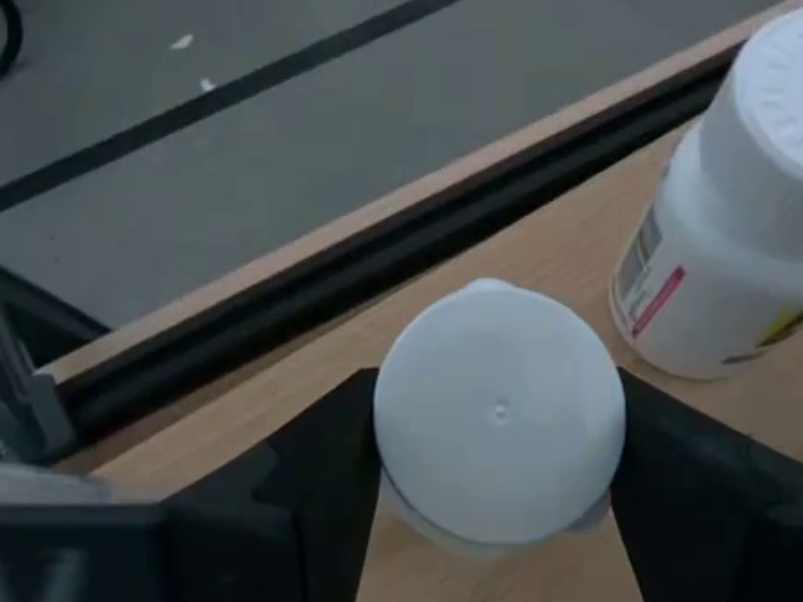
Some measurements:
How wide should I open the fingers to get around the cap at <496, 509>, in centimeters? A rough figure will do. About 4 cm
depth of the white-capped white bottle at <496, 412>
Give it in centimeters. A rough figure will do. About 9 cm
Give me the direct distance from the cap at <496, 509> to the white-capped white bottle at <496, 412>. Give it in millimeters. About 14 mm
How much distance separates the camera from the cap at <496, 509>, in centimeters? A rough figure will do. About 8 cm
